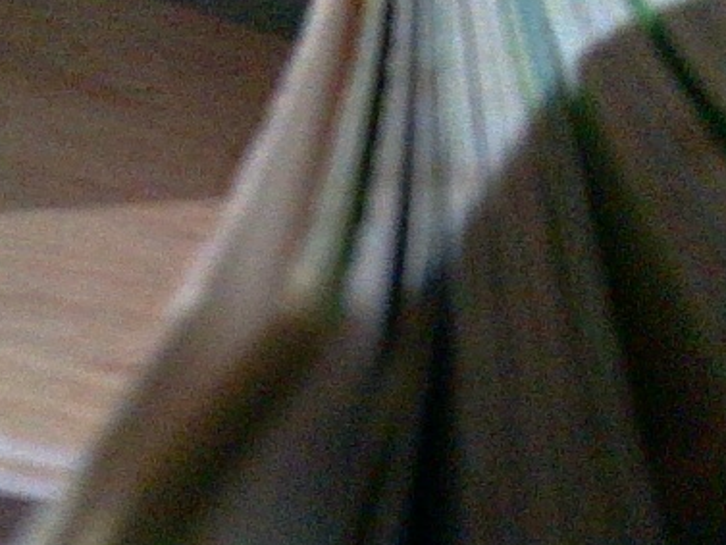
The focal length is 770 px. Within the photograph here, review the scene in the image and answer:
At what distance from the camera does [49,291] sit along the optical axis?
31.0cm

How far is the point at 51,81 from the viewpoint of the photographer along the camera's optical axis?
409mm

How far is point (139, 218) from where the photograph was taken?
358 mm

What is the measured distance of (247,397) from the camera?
0.091m

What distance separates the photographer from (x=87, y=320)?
0.306 m

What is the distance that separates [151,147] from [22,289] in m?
0.121

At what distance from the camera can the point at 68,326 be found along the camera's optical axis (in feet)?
0.986

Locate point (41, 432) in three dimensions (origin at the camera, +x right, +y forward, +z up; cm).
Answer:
(-11.6, 26.6, -5.7)

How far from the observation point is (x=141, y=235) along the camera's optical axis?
1.148 ft

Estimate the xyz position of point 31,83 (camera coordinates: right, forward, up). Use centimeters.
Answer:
(-17.7, 40.2, 10.1)

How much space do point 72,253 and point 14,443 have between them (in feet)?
0.316

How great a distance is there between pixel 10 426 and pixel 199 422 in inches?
8.04

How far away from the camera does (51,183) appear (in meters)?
0.355

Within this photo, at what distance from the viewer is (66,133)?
15.07 inches

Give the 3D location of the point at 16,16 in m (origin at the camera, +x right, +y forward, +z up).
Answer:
(-0.204, 0.442, 0.151)
